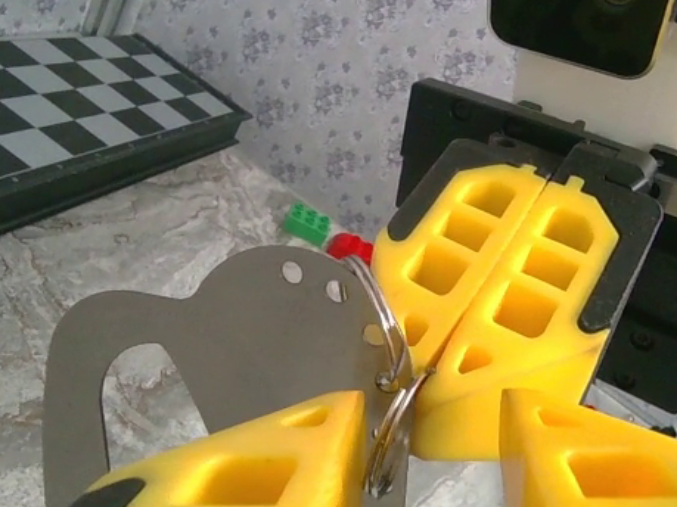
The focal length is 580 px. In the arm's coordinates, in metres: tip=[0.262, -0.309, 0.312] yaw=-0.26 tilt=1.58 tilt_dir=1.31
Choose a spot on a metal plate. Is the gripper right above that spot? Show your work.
Metal plate: at (260, 344)
Going straight down, the gripper lands at: (404, 455)
Error right in the picture ≈ -0.029 m
Error up in the picture ≈ 0.014 m
Picture right, in the arm's axes = (cos(yaw), sin(yaw)) = (cos(-0.26), sin(-0.26)) = (0.966, -0.257)
Picture up, in the arm's axes = (-sin(yaw), cos(yaw)) = (0.257, 0.966)
Move = error right × picture right + error up × picture up = -0.029 × (0.966, -0.257) + 0.014 × (0.257, 0.966) = (-0.024, 0.021) m
New position = tip + move = (0.262, -0.309) + (-0.024, 0.021) = (0.238, -0.288) m
Distance to move = √((-0.024)² + 0.021²) = 0.032 m
Lined up (within 0.02 m)? 0.032 ≥ 0.02, so no
